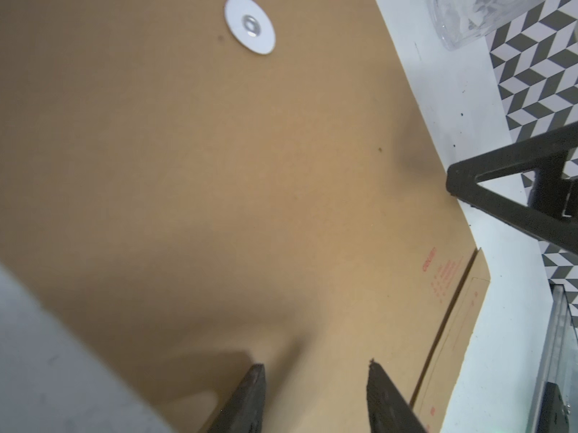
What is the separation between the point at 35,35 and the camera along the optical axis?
8.0cm

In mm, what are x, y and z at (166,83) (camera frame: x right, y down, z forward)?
(-46, -46, 97)

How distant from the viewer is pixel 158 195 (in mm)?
89

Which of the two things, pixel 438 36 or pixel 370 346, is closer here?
pixel 370 346

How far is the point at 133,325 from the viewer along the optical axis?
78mm

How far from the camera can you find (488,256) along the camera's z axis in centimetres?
24.9

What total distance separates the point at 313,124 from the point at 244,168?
0.050 metres

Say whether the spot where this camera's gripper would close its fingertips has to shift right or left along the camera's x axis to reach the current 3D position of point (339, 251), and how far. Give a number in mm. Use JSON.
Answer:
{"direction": "right", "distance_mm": 22}

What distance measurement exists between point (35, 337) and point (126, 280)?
23 mm

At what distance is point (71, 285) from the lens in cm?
7.3

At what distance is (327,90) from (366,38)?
6.8 cm

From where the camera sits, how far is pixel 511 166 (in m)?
0.119

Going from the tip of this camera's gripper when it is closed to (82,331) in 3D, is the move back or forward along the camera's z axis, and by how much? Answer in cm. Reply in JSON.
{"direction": "back", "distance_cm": 2.0}

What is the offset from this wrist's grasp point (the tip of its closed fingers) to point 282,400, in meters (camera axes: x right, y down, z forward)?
(-0.009, 0.017, 0.008)

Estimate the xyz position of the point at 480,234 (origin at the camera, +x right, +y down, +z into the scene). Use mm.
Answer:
(204, 18, 246)

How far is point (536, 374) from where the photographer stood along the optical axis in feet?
0.948

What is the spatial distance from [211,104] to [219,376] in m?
0.100

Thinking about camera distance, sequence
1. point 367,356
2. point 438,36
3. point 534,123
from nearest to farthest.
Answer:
point 367,356, point 438,36, point 534,123

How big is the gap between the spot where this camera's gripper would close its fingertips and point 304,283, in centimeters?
3.5

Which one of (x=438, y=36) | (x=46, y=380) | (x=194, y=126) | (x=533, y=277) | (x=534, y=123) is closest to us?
(x=46, y=380)

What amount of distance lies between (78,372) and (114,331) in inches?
0.47

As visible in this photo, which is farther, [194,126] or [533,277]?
[533,277]

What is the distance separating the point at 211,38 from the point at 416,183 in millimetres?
160

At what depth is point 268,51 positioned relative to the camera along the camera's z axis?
126mm

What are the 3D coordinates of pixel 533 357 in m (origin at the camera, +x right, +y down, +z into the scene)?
(0.325, 0.174, 0.289)

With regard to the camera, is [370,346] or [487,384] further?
[487,384]

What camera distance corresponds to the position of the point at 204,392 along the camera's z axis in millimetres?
85
